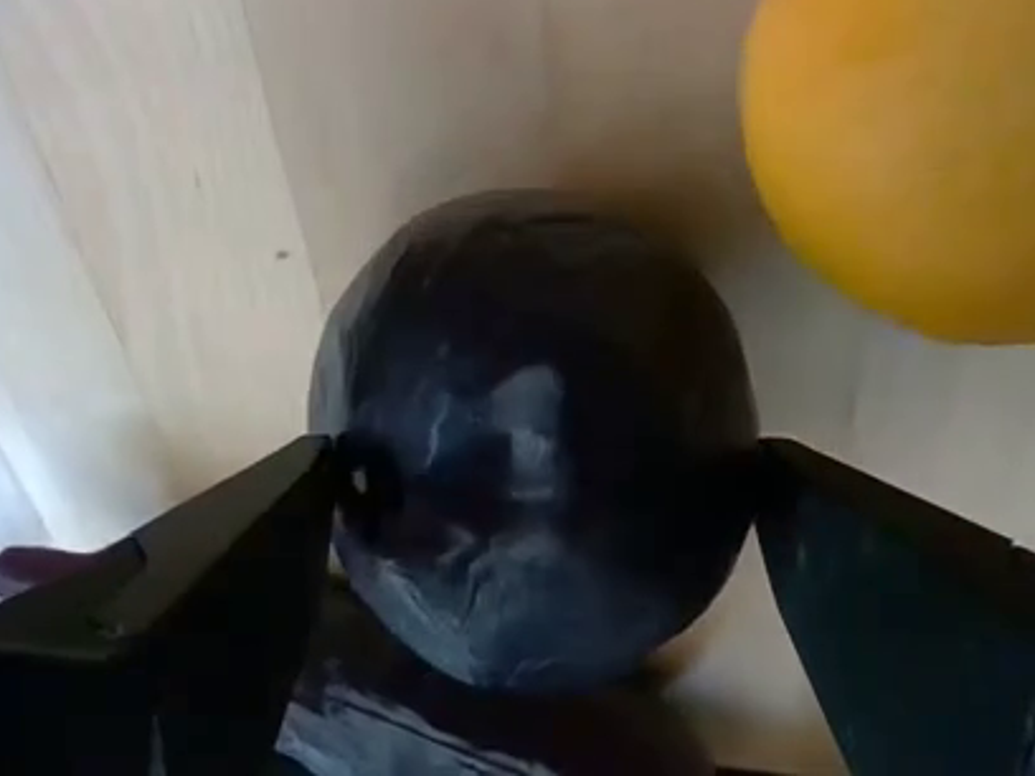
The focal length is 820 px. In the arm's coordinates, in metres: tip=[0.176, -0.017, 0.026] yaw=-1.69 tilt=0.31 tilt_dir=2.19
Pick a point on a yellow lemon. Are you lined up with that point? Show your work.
Yellow lemon: pixel (1031, 92)
Spot straight below the gripper: (555, 471)
Error right in the image ≈ 0.040 m
Error up in the image ≈ 0.054 m
Image right, in the arm's axes = (cos(yaw), sin(yaw)) = (cos(-1.69), sin(-1.69)) = (-0.119, -0.993)
Image up, in the arm's axes = (-sin(yaw), cos(yaw)) = (0.993, -0.119)
Move = error right · image right + error up · image up = 0.040 · (-0.119, -0.993) + 0.054 · (0.993, -0.119) = (0.049, -0.046) m
Target = tip + move = (0.176, -0.017) + (0.049, -0.046) = (0.225, -0.063) m
Distance to move = √(0.049² + (-0.046)²) = 0.067 m
Lined up (within 0.02 m)? 0.067 ≥ 0.02, so no
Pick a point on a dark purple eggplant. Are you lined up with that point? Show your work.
Dark purple eggplant: pixel (536, 457)
Spot straight below the gripper: (555, 471)
Error right in the image ≈ 0.000 m
Error up in the image ≈ 0.016 m
Image right, in the arm's axes = (cos(yaw), sin(yaw)) = (cos(-1.69), sin(-1.69)) = (-0.119, -0.993)
Image up, in the arm's axes = (-sin(yaw), cos(yaw)) = (0.993, -0.119)
Move = error right · image right + error up · image up = 0.000 · (-0.119, -0.993) + 0.016 · (0.993, -0.119) = (0.016, -0.002) m
Target = tip + move = (0.176, -0.017) + (0.016, -0.002) = (0.192, -0.019) m
Distance to move = √(0.016² + (-0.002)²) = 0.016 m
Lined up (within 0.02 m)? 0.016 < 0.02, so yes
